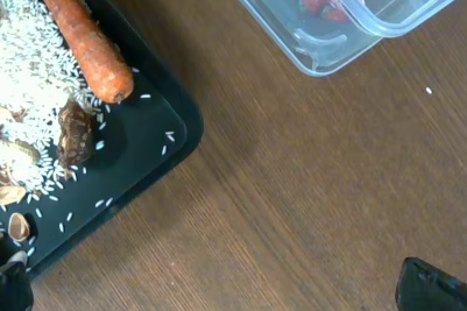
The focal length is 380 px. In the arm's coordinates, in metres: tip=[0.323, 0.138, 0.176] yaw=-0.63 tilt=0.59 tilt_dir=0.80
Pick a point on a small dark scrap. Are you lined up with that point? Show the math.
Small dark scrap: pixel (75, 136)
Going straight down, the gripper lands at: (191, 223)
Error right in the picture ≈ -0.081 m
Error up in the picture ≈ 0.058 m
Picture right, in the arm's axes = (cos(yaw), sin(yaw)) = (cos(-0.63), sin(-0.63)) = (0.808, -0.589)
Picture up, in the arm's axes = (-sin(yaw), cos(yaw)) = (0.589, 0.808)
Move = error right × picture right + error up × picture up = -0.081 × (0.808, -0.589) + 0.058 × (0.589, 0.808) = (-0.031, 0.095) m
New position = tip + move = (0.323, 0.138) + (-0.031, 0.095) = (0.292, 0.233) m
Distance to move = √((-0.031)² + 0.095²) = 0.100 m
Lined up (within 0.02 m)? 0.100 ≥ 0.02, so no
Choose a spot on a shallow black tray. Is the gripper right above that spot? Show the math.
Shallow black tray: pixel (149, 157)
Going straight down, the gripper lands at: (191, 223)
Error right in the picture ≈ -0.032 m
Error up in the picture ≈ 0.047 m
Picture right, in the arm's axes = (cos(yaw), sin(yaw)) = (cos(-0.63), sin(-0.63)) = (0.808, -0.589)
Picture up, in the arm's axes = (-sin(yaw), cos(yaw)) = (0.589, 0.808)
Move = error right × picture right + error up × picture up = -0.032 × (0.808, -0.589) + 0.047 × (0.589, 0.808) = (0.002, 0.057) m
New position = tip + move = (0.323, 0.138) + (0.002, 0.057) = (0.325, 0.195) m
Distance to move = √(0.002² + 0.057²) = 0.057 m
Lined up (within 0.02 m)? 0.057 ≥ 0.02, so no
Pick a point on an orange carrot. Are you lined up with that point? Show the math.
Orange carrot: pixel (77, 22)
Going straight down, the gripper lands at: (191, 223)
Error right in the picture ≈ -0.082 m
Error up in the picture ≈ 0.137 m
Picture right, in the arm's axes = (cos(yaw), sin(yaw)) = (cos(-0.63), sin(-0.63)) = (0.808, -0.589)
Picture up, in the arm's axes = (-sin(yaw), cos(yaw)) = (0.589, 0.808)
Move = error right × picture right + error up × picture up = -0.082 × (0.808, -0.589) + 0.137 × (0.589, 0.808) = (0.014, 0.159) m
New position = tip + move = (0.323, 0.138) + (0.014, 0.159) = (0.337, 0.297) m
Distance to move = √(0.014² + 0.159²) = 0.160 m
Lined up (within 0.02 m)? 0.160 ≥ 0.02, so no
